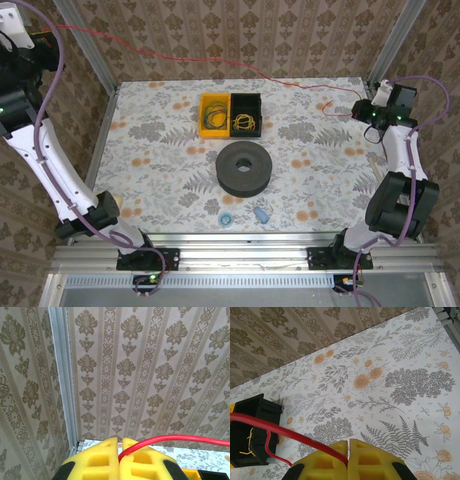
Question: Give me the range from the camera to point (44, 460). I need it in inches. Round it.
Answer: It's roughly 18 inches from the lens.

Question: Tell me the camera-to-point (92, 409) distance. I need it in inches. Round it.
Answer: Roughly 25 inches from the viewpoint.

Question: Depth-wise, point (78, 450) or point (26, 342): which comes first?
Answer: Looks like point (26, 342).

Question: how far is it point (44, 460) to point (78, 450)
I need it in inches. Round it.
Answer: Just about 11 inches.

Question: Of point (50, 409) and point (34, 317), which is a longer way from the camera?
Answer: It's point (50, 409).

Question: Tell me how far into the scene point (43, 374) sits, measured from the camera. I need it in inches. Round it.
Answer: I'd say 15 inches.

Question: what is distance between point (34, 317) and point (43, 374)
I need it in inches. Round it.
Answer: That's roughly 6 inches.

